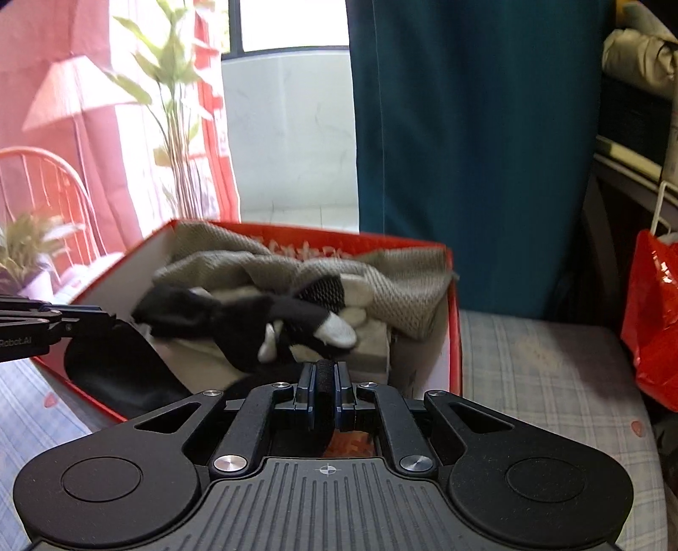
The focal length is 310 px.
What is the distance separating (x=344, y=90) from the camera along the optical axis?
1554 millimetres

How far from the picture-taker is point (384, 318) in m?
0.221

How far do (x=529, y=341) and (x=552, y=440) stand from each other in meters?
0.355

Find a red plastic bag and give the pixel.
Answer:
(653,314)

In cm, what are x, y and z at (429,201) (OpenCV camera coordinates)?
(12.6, -11.3, 35.0)

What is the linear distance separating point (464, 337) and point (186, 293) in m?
0.311

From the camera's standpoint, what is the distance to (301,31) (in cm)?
140.3

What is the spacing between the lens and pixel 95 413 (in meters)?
0.141

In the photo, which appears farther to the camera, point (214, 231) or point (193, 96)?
point (193, 96)

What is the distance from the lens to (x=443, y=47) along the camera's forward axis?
23.1 cm

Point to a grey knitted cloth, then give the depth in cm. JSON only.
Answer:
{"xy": [403, 280], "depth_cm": 23.4}

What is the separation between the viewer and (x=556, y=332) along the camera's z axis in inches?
13.66

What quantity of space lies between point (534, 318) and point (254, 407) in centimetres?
43.6

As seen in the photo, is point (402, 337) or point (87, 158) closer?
point (402, 337)

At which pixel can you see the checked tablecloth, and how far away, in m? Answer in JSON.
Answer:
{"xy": [551, 373], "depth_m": 0.293}

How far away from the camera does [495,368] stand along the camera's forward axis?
31.0cm

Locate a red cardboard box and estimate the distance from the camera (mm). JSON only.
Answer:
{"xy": [454, 339], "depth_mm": 179}

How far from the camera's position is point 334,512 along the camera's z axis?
44mm

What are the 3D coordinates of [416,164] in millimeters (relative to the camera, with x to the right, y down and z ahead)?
(106, -151, 328)

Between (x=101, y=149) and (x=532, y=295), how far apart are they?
0.808 meters

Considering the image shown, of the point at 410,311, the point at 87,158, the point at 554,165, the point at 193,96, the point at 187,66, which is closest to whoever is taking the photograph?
the point at 410,311

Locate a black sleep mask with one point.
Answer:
[110,369]
